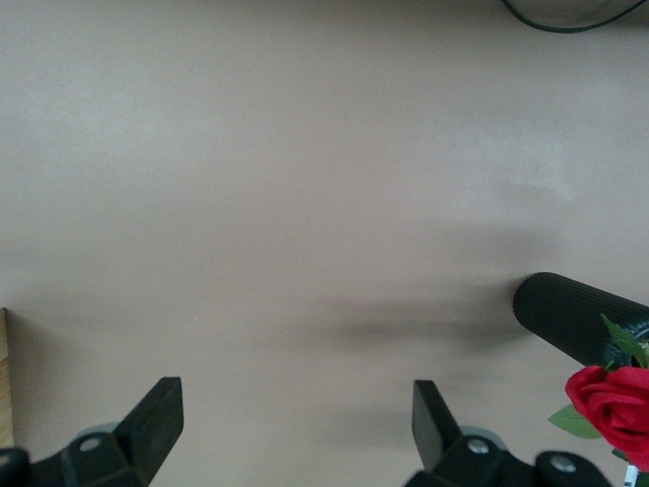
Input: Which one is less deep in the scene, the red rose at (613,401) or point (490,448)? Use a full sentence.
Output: When the red rose at (613,401) and point (490,448) are compared by distance to the camera, the closer is point (490,448).
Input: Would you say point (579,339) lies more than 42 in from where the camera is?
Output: No
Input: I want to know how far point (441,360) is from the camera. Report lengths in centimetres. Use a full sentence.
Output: Seen from the camera, point (441,360) lies at a depth of 62.1 cm.
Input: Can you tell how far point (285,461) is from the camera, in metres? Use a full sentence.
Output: The distance from the camera to point (285,461) is 0.630 m.
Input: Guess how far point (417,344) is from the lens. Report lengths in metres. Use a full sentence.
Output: From where the picture was taken, point (417,344) is about 0.614 m away.
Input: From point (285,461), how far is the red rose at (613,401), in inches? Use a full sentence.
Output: Point (285,461) and the red rose at (613,401) sit about 20.4 in from each other.
